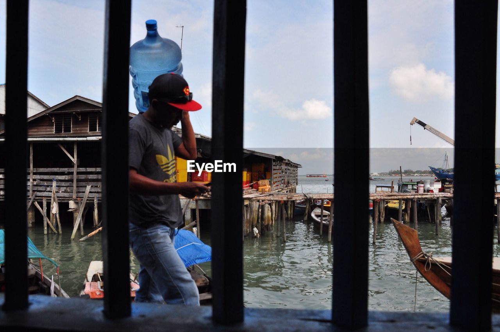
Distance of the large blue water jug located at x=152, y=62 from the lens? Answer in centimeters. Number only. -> 319.2
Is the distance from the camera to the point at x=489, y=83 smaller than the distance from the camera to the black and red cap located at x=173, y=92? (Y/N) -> Y
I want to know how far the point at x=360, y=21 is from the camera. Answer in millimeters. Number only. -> 1814
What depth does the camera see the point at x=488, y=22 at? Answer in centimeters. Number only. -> 179.9
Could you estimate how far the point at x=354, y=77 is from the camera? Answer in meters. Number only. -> 1.815
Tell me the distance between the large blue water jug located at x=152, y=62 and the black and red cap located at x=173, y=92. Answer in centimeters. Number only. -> 75.6
